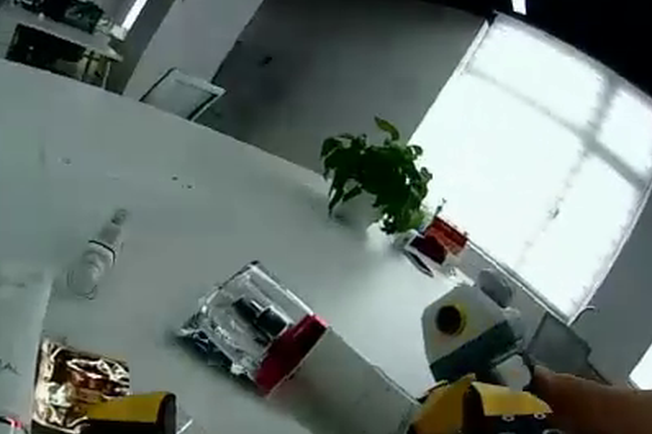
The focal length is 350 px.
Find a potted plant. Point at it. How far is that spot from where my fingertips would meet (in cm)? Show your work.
Where the fingertips would meet: pixel (313, 367), depth ≈ 12.4 cm
Potted plant: pixel (379, 174), depth ≈ 97.5 cm
Forward = object depth - fingertip depth = 97.5 - 12.4 = 85.1 cm
Right of the fingertips ≈ 17.1 cm
Down from the fingertips ≈ -22.0 cm
Straight-line distance = √(forward² + right² + down²) = √(85.1² + 17.1² + (-22.0)²) = 89.5 cm
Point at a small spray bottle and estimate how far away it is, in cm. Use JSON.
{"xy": [94, 254], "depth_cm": 23.7}
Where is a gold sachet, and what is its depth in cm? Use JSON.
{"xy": [77, 382], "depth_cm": 15.7}
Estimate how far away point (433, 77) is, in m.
2.467
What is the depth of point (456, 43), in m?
2.383
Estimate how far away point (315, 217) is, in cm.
91.1
